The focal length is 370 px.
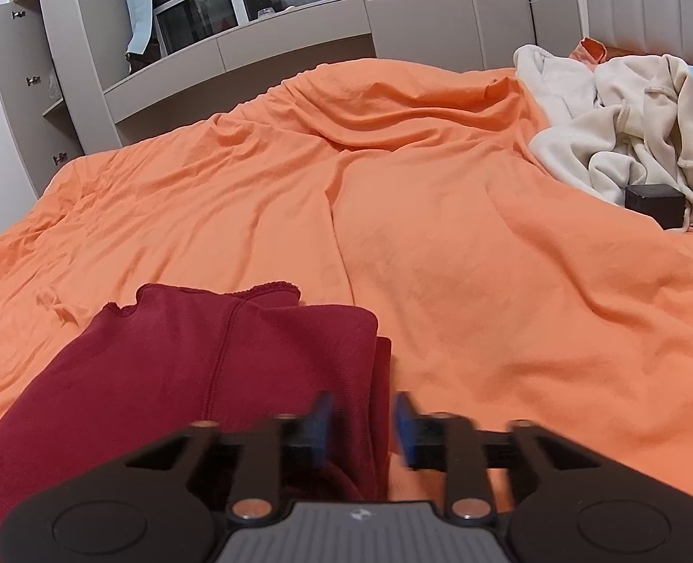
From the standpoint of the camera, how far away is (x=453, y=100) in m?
0.590

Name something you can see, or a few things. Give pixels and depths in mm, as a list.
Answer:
- dark red garment (197, 359): 199 mm
- orange bed sheet (459, 242): 273 mm
- small black box (655, 202): 277 mm

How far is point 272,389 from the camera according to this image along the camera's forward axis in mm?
174

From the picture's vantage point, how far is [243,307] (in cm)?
23.7

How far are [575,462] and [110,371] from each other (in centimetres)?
23.5

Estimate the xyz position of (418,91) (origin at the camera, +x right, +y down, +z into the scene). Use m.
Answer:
(0.129, -0.352, 0.617)

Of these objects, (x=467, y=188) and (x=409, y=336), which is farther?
(x=467, y=188)

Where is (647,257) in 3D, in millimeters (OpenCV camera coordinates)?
(217, -22, 205)

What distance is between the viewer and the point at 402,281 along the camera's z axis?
27.9 centimetres

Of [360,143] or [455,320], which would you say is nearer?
[455,320]

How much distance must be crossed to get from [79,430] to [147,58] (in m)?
2.155

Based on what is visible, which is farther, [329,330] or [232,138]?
[232,138]

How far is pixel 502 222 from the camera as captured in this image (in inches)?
10.57

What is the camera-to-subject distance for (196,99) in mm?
1683

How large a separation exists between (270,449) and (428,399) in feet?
0.507

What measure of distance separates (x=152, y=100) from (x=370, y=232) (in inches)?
70.77

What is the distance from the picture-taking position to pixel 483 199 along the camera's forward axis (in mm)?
298

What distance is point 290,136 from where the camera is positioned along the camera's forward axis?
2.356 feet
